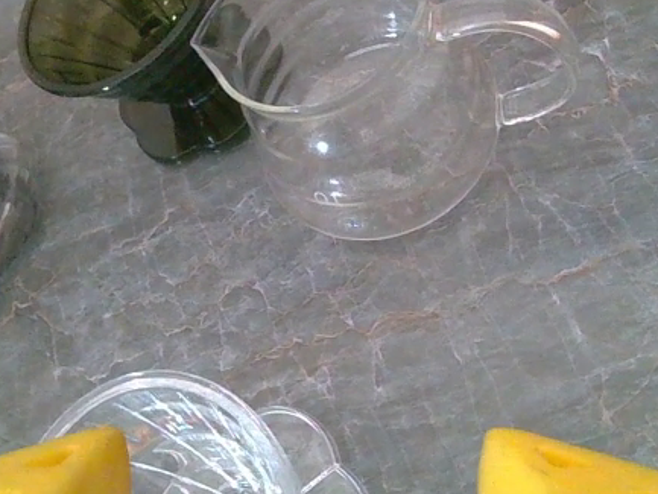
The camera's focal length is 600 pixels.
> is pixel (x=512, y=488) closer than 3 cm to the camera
no
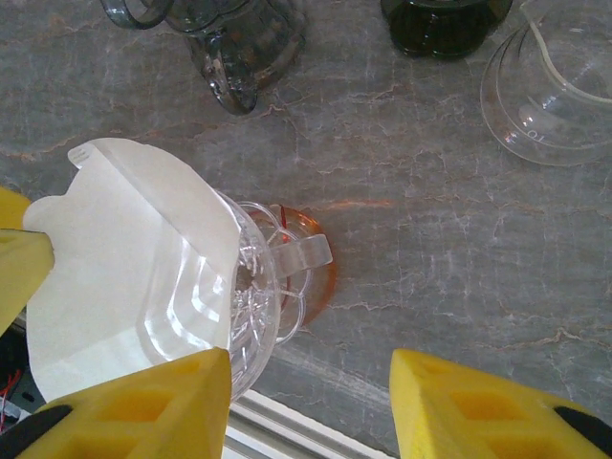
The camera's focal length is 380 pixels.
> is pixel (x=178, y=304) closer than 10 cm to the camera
no
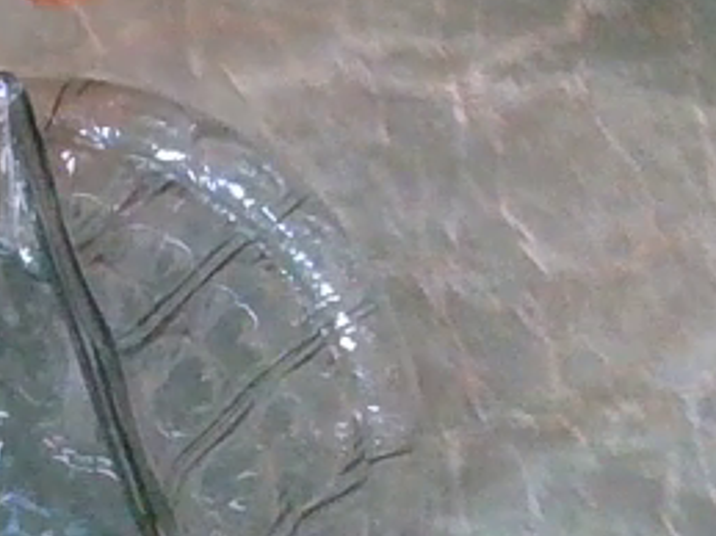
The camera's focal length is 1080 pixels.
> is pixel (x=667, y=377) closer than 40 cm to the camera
yes
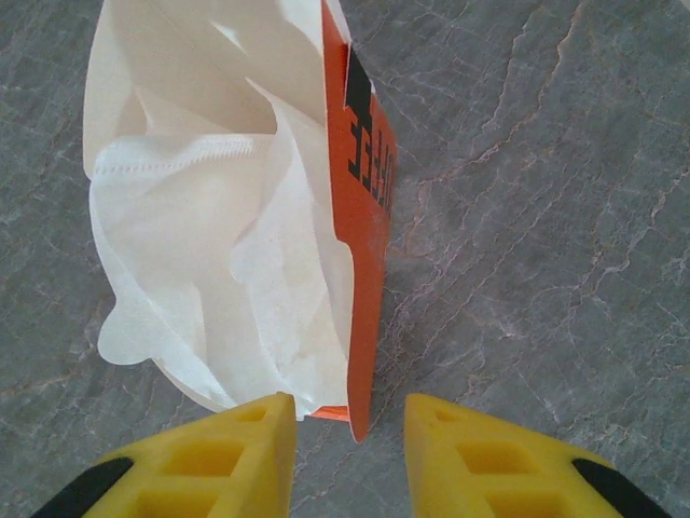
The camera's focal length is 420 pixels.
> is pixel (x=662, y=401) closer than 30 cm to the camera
yes
